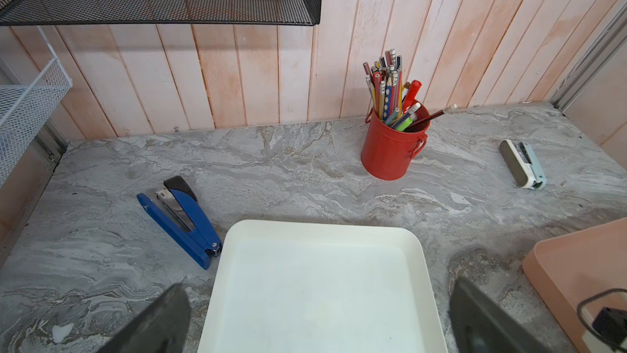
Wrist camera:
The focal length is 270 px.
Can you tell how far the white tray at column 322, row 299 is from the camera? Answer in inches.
about 13.5 inches
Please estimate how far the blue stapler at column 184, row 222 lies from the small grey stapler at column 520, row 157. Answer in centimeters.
about 59.2 centimeters
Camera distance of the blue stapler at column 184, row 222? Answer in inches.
about 14.9 inches
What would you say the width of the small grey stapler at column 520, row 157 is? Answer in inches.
about 2.1 inches
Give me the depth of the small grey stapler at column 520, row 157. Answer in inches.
about 19.9 inches
